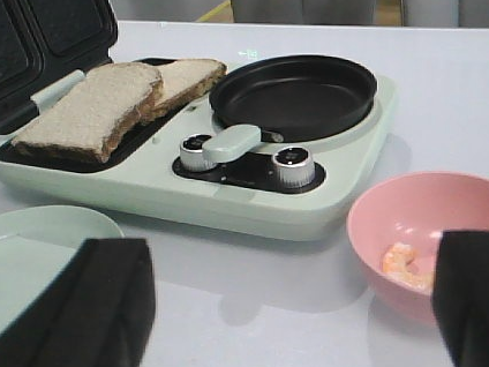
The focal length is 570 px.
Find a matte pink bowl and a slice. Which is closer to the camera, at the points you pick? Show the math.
Matte pink bowl: pixel (411, 208), depth ≈ 43.5 cm
Slice: pixel (82, 128), depth ≈ 52.0 cm
Comparison: 43.5 < 52.0
Closer to the camera: matte pink bowl
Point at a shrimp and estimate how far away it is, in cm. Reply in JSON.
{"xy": [400, 255], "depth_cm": 41.8}
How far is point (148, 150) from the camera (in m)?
0.511
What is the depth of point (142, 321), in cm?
10.2
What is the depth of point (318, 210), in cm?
41.5
